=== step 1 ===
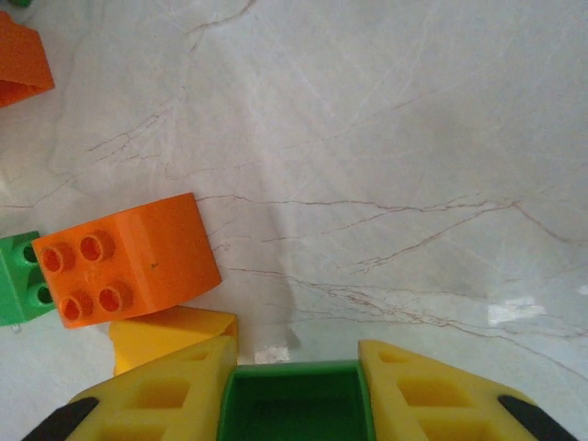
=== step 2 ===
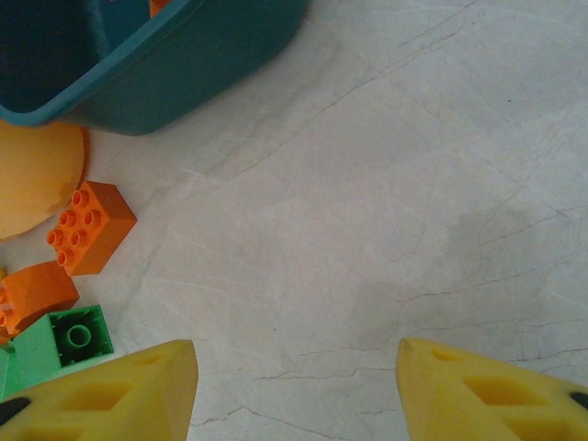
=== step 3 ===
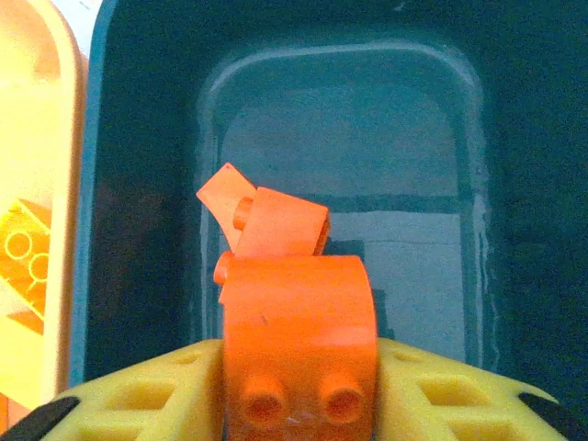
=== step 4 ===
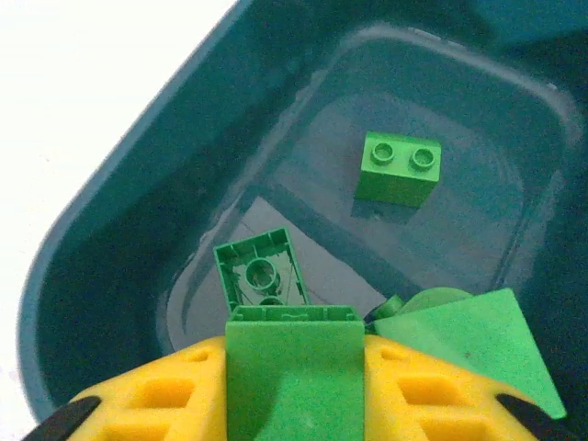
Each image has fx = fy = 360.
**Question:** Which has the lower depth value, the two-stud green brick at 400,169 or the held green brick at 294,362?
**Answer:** the held green brick

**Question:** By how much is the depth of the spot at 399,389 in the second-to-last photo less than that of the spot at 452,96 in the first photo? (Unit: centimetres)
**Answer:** 2.5 centimetres

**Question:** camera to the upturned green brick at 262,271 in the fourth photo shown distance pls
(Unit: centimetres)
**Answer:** 15.0 centimetres

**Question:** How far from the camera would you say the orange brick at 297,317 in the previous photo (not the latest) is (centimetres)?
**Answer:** 7.9 centimetres

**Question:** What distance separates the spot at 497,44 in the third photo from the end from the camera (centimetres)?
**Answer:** 12.9 centimetres

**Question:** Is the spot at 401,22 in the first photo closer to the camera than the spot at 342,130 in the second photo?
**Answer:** yep

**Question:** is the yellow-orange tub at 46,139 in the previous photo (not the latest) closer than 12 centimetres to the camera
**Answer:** nope

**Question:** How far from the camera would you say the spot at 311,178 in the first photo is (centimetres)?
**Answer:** 10.5 centimetres

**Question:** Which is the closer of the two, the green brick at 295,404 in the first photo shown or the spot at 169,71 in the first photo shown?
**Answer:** the green brick at 295,404 in the first photo shown

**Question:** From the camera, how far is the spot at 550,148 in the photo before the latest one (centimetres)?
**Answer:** 12.4 centimetres

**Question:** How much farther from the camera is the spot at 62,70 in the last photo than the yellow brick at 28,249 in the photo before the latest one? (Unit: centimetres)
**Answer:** 5.4 centimetres

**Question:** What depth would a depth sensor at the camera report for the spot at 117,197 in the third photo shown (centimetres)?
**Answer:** 12.8 centimetres

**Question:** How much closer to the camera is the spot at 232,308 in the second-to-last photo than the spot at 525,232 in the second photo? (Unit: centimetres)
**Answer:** 4.2 centimetres

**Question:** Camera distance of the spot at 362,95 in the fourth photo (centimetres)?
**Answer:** 19.3 centimetres

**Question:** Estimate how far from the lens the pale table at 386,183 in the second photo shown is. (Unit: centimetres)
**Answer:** 14.5 centimetres

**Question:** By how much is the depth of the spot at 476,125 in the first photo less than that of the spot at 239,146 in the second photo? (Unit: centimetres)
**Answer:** 8.9 centimetres

